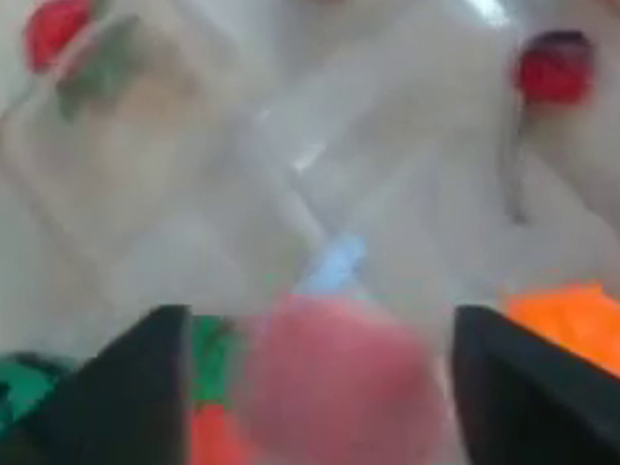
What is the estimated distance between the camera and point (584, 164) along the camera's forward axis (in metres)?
0.239

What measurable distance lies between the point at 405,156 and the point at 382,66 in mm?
29

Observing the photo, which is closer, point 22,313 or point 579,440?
point 579,440

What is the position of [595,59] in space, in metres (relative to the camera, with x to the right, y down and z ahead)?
(0.079, -0.049, 0.241)

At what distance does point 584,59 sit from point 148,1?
149 millimetres

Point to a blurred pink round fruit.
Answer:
(340, 395)

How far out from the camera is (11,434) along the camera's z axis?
0.069 m

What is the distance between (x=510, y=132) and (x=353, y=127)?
1.84 inches

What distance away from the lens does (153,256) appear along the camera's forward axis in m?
0.279

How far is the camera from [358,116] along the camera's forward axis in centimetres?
26.1

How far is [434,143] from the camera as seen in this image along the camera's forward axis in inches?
9.95

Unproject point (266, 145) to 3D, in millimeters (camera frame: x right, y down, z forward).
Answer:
(-14, -28, 270)

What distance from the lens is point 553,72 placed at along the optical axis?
0.713 ft

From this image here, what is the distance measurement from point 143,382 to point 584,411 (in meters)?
0.040

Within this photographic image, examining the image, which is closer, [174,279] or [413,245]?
[413,245]

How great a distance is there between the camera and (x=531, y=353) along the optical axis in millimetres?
92

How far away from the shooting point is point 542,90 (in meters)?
0.222
